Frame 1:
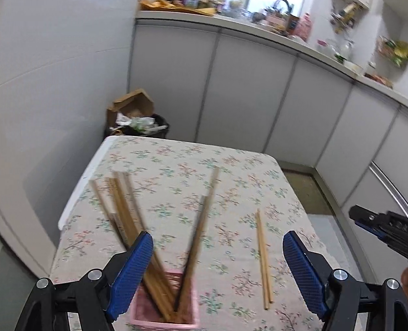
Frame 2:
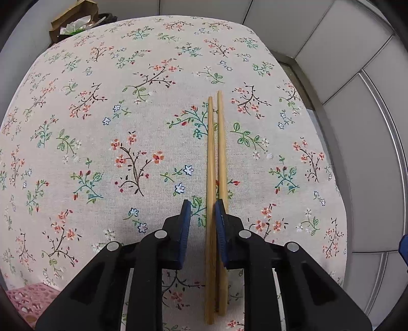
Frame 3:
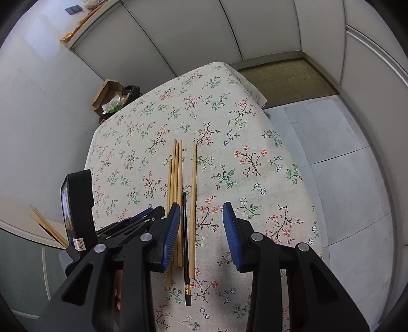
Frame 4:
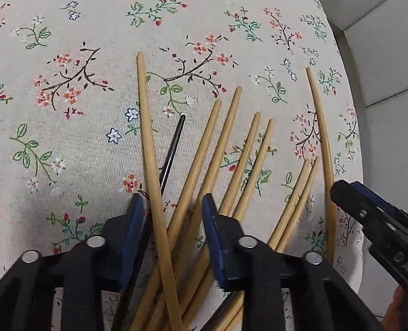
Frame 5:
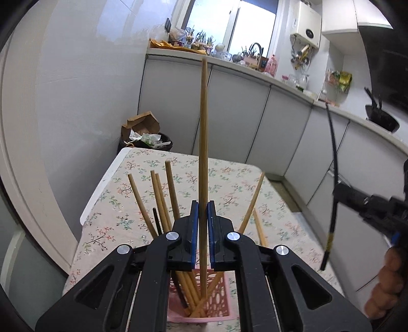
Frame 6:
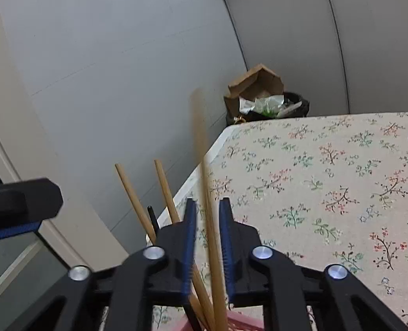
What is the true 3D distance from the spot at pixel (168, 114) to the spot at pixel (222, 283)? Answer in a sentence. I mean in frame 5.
That's roughly 93.9 cm.
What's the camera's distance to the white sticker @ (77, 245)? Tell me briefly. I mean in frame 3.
10.0 cm.
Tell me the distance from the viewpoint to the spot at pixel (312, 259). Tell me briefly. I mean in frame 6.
Close to 25.6 cm.
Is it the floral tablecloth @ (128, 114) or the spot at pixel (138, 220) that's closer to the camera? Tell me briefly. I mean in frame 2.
the spot at pixel (138, 220)
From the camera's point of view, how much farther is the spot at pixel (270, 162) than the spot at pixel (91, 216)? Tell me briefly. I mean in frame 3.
Something like 10.5 cm.
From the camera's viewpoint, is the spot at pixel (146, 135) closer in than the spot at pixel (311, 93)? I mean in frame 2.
yes
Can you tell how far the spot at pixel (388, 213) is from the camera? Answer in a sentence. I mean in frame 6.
It's 25.3 cm away.
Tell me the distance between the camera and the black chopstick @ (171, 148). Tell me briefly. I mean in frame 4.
Estimated at 14.2 cm.
